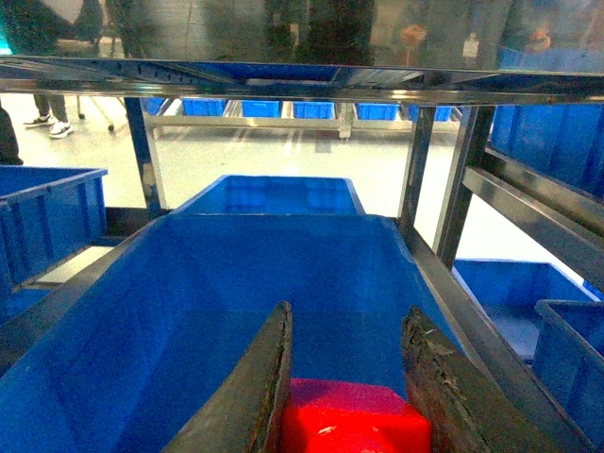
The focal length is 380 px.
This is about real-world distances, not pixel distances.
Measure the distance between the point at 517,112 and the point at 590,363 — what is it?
0.505 m

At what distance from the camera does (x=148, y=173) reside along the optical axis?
3.031ft

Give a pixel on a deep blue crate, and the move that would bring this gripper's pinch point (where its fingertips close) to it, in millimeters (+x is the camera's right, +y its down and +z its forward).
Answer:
[190, 302], offset (-189, 81, 482)

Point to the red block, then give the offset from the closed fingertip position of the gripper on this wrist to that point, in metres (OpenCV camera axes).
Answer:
(354, 426), offset (0.000, 0.014, -0.029)

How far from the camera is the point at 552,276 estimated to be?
1174mm

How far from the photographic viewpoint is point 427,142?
90.8 cm

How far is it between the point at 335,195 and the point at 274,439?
3.063ft

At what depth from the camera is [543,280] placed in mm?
1193

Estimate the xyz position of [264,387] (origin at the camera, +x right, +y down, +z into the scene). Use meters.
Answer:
(-0.008, 0.028, 0.069)

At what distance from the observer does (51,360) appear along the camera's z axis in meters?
0.285

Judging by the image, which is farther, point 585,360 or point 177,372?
point 585,360

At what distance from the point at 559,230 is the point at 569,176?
0.470 ft

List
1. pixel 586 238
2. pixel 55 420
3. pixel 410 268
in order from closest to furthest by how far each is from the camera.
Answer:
pixel 55 420 < pixel 410 268 < pixel 586 238

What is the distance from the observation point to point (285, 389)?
0.280ft

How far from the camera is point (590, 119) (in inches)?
23.78

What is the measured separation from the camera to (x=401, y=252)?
44.7 centimetres

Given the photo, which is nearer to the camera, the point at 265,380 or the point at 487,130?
the point at 265,380

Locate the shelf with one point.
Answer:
[460, 190]

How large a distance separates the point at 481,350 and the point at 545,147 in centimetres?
43.4

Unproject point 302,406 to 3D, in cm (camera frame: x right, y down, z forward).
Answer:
(-0.1, 3.5, 7.7)
